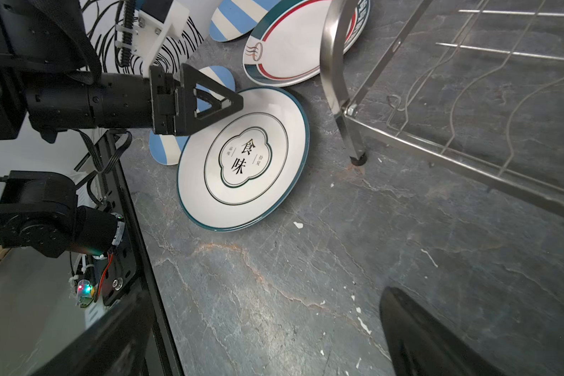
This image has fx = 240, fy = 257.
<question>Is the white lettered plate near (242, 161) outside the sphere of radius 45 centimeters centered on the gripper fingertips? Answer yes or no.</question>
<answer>No.</answer>
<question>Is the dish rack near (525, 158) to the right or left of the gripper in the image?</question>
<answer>Right.</answer>
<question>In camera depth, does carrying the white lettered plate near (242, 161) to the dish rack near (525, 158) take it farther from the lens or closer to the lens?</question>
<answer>Closer.</answer>
